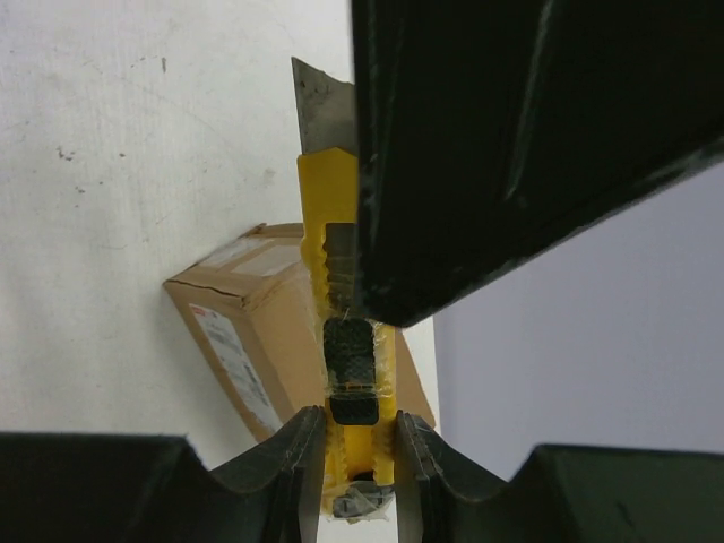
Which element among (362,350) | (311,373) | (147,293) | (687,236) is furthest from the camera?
(687,236)

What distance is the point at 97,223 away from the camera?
32.2 cm

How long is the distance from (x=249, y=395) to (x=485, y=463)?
1.393ft

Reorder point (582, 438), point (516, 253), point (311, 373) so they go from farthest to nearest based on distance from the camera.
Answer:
point (582, 438), point (311, 373), point (516, 253)

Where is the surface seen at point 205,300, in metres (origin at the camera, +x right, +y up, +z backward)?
(-0.106, -0.021, -0.305)

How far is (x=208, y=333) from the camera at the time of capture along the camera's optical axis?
340mm

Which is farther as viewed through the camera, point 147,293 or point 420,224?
point 147,293

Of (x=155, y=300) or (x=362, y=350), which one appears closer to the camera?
(x=362, y=350)

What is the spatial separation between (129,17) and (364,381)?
357 mm

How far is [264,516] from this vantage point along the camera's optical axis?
6.6 centimetres

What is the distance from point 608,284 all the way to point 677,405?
140 mm

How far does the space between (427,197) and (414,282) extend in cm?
1.5

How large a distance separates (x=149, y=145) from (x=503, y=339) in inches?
18.44

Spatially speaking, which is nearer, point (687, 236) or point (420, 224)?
point (420, 224)

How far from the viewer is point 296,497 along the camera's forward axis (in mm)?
78

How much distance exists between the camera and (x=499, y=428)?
0.607 meters

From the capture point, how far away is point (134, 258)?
0.340m

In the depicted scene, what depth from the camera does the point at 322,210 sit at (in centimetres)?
10.2

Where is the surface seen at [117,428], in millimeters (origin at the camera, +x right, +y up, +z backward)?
(-183, -119, -332)

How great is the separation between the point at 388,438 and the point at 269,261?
0.191m

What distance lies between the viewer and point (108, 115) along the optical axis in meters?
0.326

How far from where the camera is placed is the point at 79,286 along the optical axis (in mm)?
314

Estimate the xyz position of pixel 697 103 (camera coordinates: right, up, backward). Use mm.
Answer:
(38, 19, -49)
